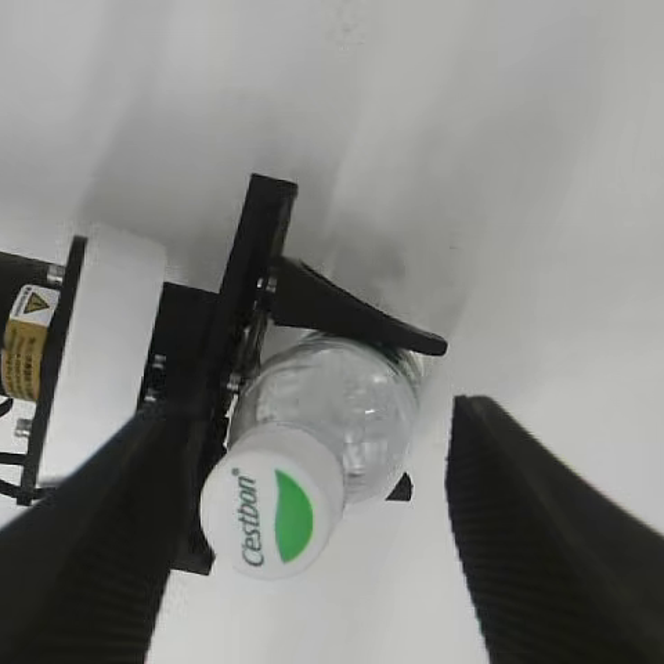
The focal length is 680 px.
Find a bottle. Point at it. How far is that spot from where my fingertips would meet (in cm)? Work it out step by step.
Where the fingertips would meet: pixel (317, 448), depth: about 12.1 cm
Bottle: pixel (342, 401), depth: about 20.7 cm
Ahead = object depth - fingertip depth = 20.7 - 12.1 = 8.6 cm
Right of the fingertips: about 0.7 cm
Down from the fingertips: about 0.4 cm
Total distance = sqrt(ahead^2 + right^2 + down^2) = sqrt(8.6^2 + 0.7^2 + 0.4^2) = 8.6 cm
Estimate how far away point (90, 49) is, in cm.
33.7
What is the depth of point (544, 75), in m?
0.29
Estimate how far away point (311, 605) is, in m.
0.33
